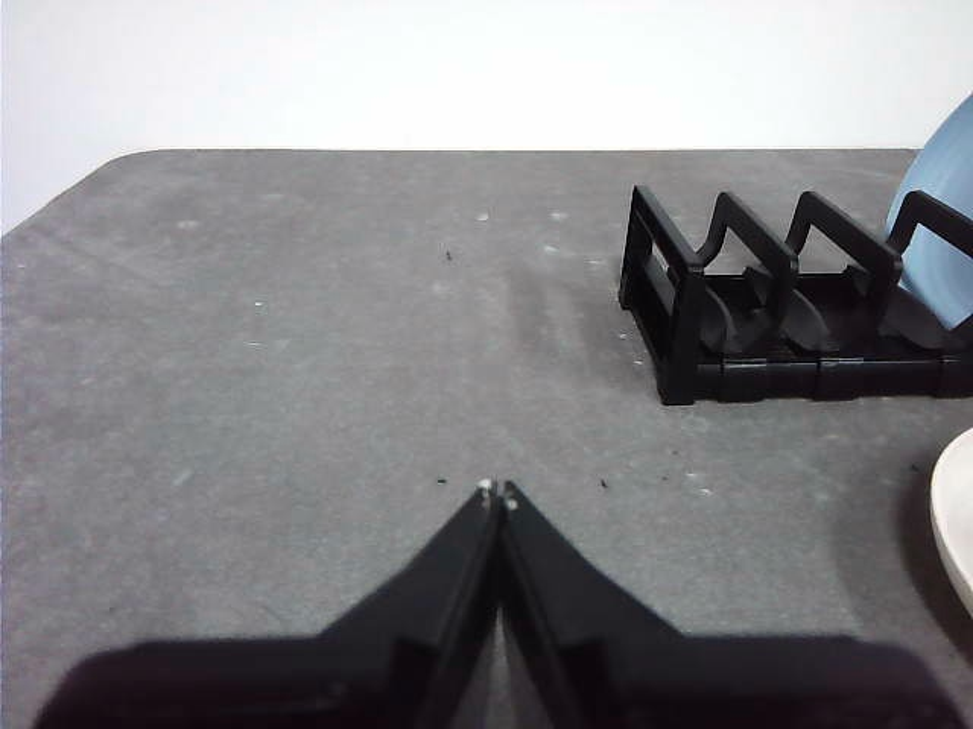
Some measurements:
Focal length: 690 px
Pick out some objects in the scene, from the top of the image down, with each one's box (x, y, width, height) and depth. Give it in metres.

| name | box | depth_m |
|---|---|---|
| light blue plate | [886, 96, 87, 232] | 0.438 |
| black dish rack | [619, 187, 354, 217] | 0.354 |

